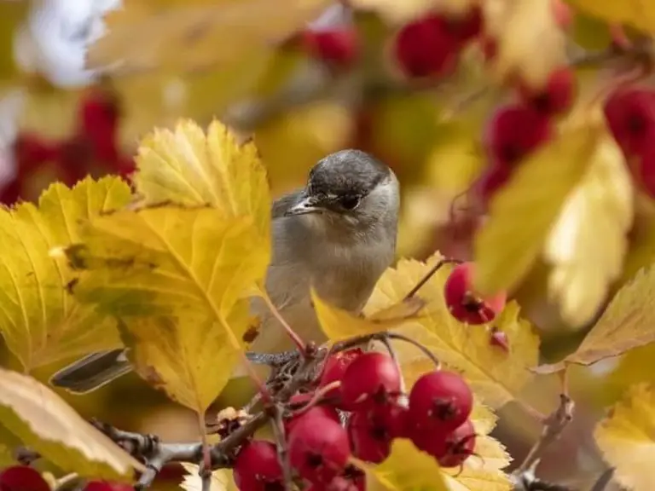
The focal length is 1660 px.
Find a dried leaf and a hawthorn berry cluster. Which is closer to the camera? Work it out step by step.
Dried leaf: at (583, 233), depth: about 42.9 cm
Hawthorn berry cluster: at (72, 149), depth: about 64.2 cm
Comparison: 42.9 < 64.2
Closer: dried leaf
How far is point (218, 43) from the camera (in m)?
0.416
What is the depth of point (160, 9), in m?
0.433
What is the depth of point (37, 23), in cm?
72.4
